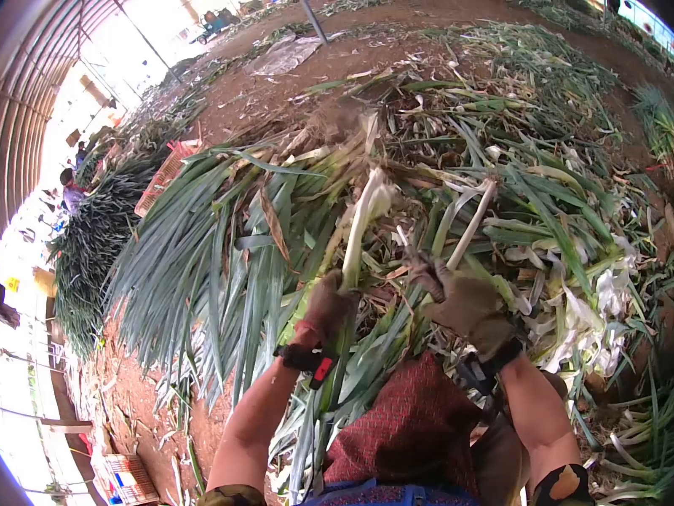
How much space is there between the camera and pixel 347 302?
420 mm

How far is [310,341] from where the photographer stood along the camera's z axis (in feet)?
1.259

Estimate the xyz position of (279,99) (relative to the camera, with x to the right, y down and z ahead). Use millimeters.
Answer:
(-456, -1190, 1739)

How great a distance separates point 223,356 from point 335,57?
2303 mm

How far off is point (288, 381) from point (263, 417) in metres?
0.071

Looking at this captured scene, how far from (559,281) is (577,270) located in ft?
0.194

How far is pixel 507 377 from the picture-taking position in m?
0.265

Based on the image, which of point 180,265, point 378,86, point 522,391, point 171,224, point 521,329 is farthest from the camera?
point 378,86

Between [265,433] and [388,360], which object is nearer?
[265,433]

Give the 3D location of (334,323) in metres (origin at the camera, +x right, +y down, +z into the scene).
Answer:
(-0.004, 0.111, 0.401)

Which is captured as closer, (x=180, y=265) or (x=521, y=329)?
(x=521, y=329)

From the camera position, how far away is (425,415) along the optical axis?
0.309 meters

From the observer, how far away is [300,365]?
14.37 inches

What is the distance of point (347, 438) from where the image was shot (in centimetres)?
34.7

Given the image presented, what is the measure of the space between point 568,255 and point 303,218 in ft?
2.087

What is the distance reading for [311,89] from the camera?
1.651 metres

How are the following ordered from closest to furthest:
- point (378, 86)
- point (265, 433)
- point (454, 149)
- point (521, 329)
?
point (265, 433)
point (521, 329)
point (454, 149)
point (378, 86)

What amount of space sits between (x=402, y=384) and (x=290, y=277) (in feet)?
1.226

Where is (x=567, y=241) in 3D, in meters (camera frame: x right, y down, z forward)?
(0.463, -0.027, 0.369)

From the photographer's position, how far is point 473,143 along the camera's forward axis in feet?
2.967

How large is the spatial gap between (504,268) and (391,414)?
15.59 inches

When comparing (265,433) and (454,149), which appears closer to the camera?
(265,433)

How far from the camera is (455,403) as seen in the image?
0.332m
